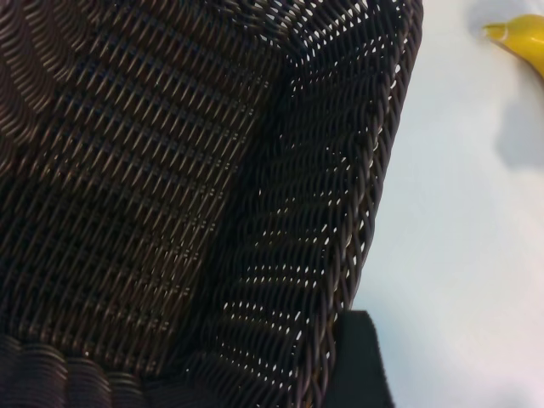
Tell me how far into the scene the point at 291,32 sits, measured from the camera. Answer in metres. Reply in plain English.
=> I'd estimate 0.275 m.
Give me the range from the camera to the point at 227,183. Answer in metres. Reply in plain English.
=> It's 0.262 m away.
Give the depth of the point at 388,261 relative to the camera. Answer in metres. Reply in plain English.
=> It's roughly 0.309 m from the lens.
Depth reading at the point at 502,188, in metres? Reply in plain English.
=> Around 0.360 m.
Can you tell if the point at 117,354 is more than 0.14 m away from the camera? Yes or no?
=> Yes
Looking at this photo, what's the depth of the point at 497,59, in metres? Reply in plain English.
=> Close to 0.370 m.
